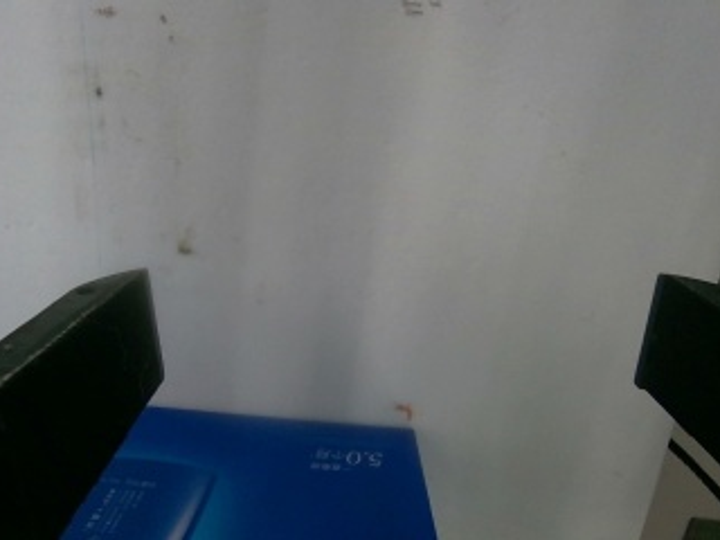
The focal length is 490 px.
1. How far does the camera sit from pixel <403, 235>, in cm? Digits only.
22.9
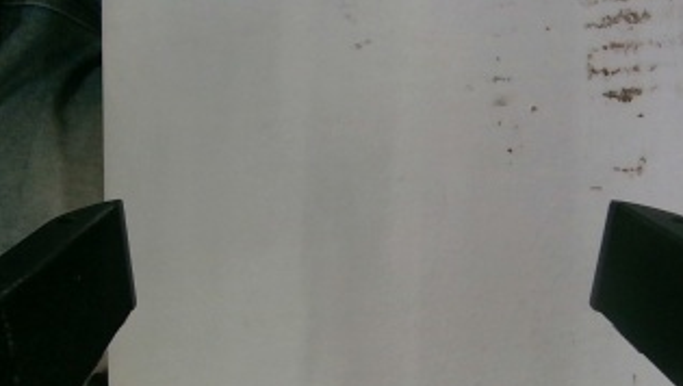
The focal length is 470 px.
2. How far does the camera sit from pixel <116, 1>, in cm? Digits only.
21.5
